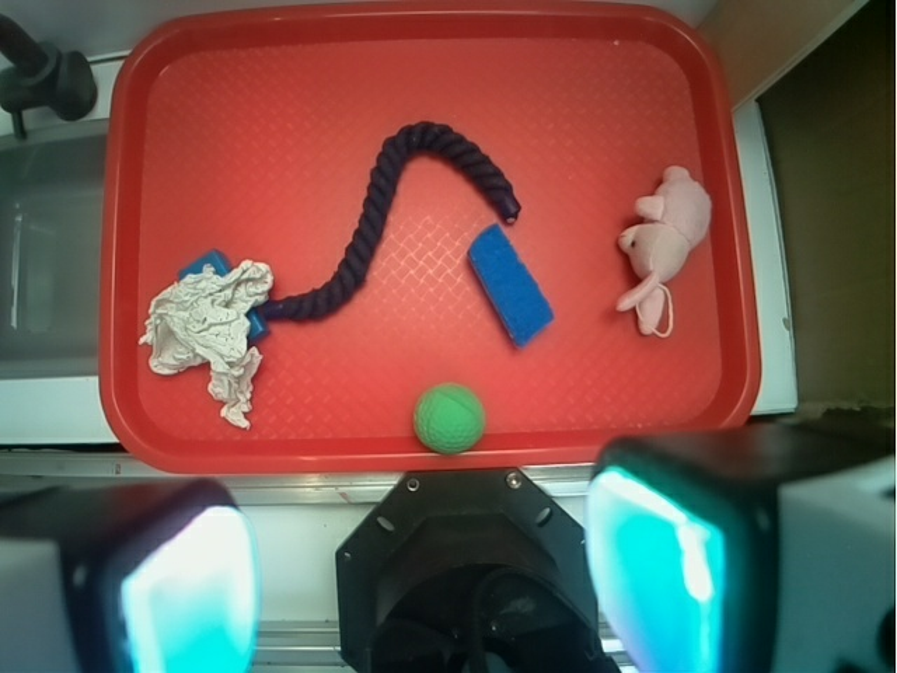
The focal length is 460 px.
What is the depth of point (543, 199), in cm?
29.6
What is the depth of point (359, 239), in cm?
27.5
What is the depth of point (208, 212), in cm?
29.2
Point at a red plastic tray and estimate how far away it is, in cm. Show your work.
Position in the image: (422, 84)
Opposite edges: (102, 246), (746, 223)
Apparent size = sqrt((746 - 102)**2 + (246 - 223)**2) = 644 px
Real size ~ 41.0 cm
Depth = focal length * real size / apparent size = 460 * 41.0 / 644 = 29.3 cm
